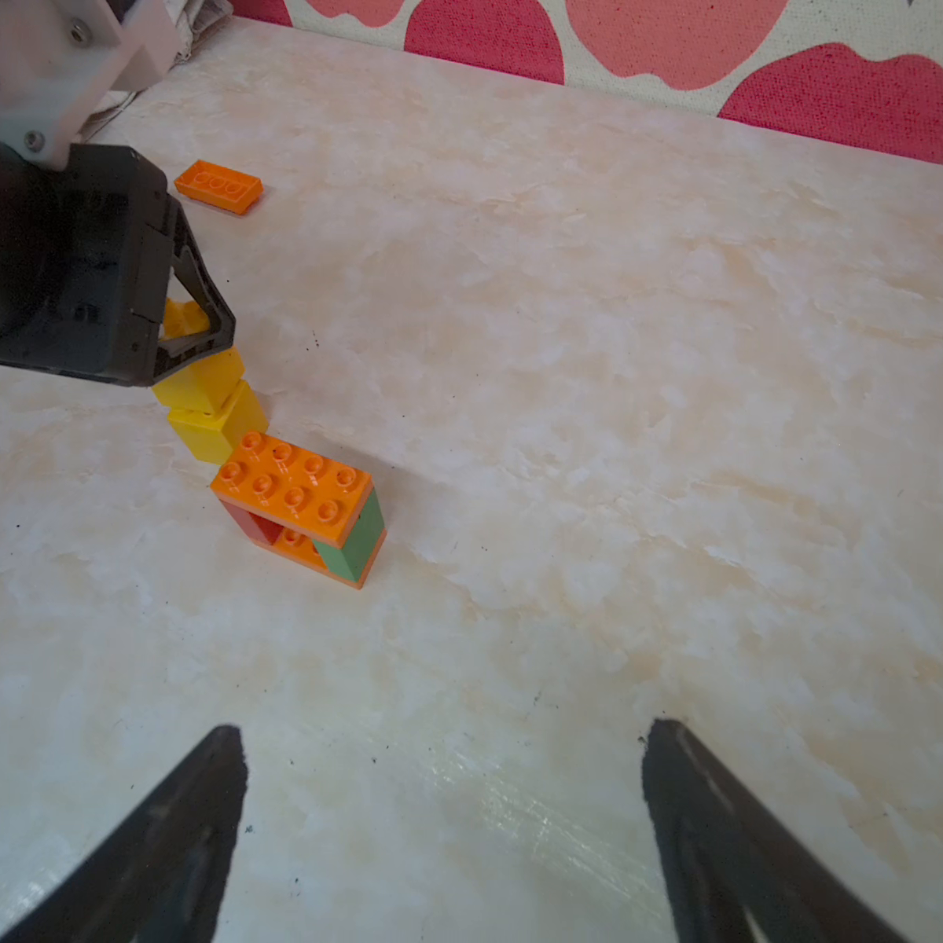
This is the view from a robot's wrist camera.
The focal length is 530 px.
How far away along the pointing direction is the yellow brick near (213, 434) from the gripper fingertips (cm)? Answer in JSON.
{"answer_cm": 17.0}
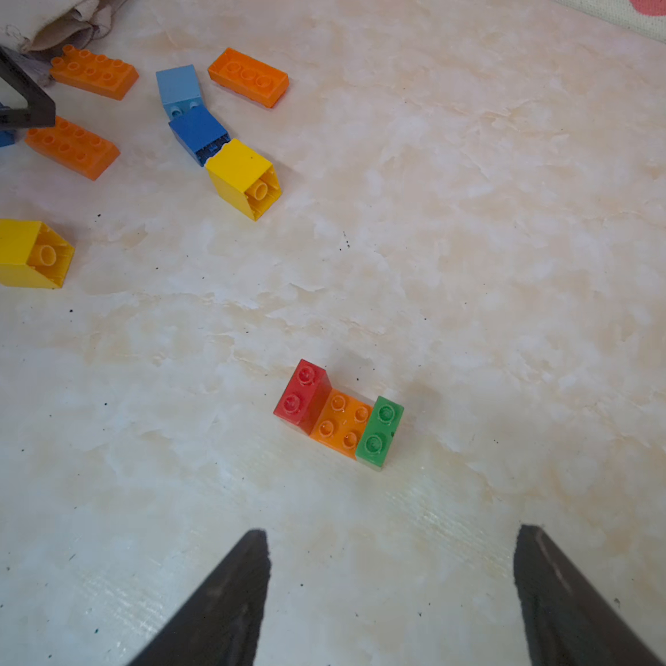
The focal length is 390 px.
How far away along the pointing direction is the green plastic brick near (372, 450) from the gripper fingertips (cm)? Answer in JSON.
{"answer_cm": 9.3}
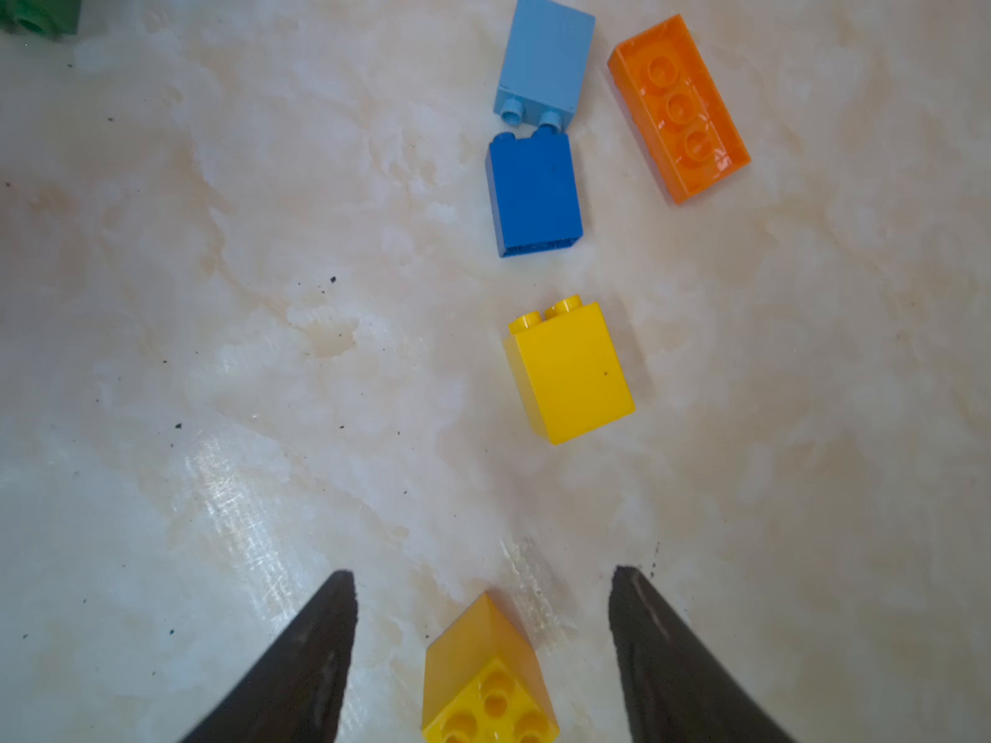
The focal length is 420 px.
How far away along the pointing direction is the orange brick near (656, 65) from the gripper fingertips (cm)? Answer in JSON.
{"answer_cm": 14.7}
